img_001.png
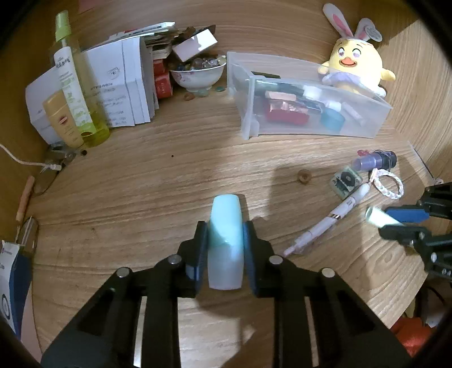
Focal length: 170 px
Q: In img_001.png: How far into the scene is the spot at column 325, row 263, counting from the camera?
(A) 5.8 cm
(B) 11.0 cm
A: (B)
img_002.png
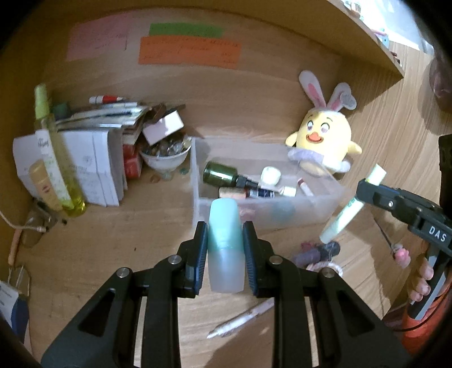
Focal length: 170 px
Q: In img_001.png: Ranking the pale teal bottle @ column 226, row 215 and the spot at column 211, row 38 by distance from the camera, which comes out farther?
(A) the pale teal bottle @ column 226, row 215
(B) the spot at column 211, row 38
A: (B)
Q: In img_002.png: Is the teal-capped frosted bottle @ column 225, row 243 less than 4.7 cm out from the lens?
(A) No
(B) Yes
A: (A)
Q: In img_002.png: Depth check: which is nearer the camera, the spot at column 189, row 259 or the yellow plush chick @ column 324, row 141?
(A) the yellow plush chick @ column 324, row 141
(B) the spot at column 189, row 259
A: (B)
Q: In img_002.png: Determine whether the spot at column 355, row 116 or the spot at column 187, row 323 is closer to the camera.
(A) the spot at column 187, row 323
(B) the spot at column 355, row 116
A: (A)
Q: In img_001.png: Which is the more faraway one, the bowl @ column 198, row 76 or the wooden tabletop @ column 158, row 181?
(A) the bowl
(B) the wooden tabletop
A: (A)
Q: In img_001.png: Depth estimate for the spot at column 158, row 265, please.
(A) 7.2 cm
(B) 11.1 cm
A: (A)
